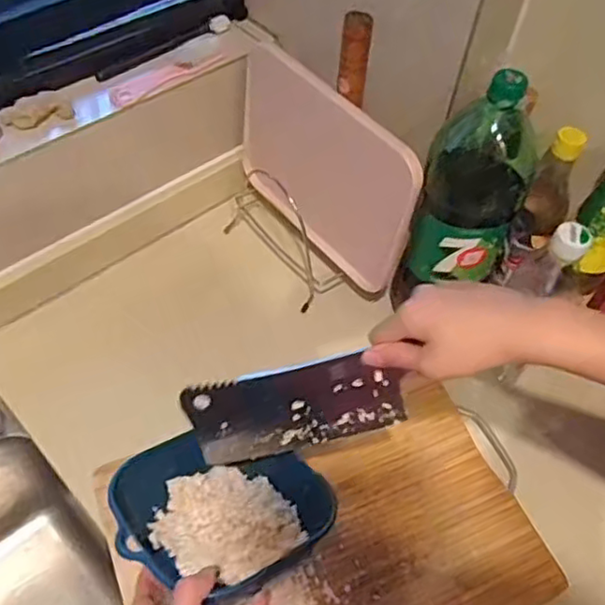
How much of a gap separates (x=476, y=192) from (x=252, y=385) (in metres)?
0.296

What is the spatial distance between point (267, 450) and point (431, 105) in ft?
1.306

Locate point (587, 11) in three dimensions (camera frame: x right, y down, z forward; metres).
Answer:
(0.269, -0.274, 0.605)

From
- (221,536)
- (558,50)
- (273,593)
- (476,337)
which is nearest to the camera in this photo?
(476,337)

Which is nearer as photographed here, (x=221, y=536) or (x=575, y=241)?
(x=221, y=536)

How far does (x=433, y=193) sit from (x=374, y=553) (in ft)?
1.126

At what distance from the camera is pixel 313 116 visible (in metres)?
0.666

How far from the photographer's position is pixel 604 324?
0.400 meters

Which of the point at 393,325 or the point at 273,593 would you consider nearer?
the point at 393,325

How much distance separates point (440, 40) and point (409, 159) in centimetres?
13.0

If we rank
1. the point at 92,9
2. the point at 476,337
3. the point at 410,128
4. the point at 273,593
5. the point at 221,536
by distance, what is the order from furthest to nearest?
the point at 92,9
the point at 410,128
the point at 273,593
the point at 221,536
the point at 476,337

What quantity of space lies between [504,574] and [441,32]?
0.515 meters

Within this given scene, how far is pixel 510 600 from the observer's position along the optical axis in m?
0.573

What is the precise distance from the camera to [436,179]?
60.9cm

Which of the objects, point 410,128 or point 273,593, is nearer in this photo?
point 273,593

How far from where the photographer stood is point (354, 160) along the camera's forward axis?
0.650m

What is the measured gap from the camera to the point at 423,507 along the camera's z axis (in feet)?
2.031

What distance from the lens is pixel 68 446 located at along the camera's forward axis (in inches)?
26.16

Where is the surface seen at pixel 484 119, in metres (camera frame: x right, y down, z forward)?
(0.159, -0.160, 0.561)

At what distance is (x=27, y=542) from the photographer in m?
0.778

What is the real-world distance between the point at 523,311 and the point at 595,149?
364 millimetres

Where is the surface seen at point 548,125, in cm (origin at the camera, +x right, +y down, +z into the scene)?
(26.1, -18.8, 68.2)

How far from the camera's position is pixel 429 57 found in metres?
0.646
